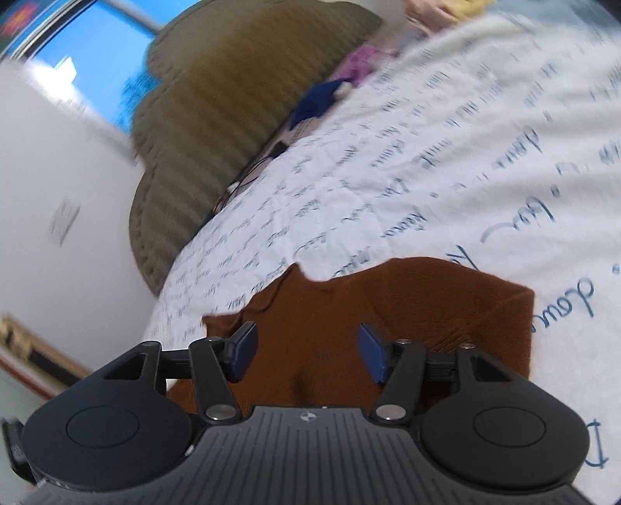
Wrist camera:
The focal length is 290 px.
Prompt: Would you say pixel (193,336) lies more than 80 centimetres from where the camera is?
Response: No.

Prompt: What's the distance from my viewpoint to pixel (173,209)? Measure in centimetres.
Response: 102.3 centimetres.

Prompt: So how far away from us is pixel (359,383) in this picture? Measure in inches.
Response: 6.4 inches.

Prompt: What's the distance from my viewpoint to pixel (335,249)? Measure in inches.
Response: 10.7 inches.

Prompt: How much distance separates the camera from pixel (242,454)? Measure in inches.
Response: 1.7 inches.

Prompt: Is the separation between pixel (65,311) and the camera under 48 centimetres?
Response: No.

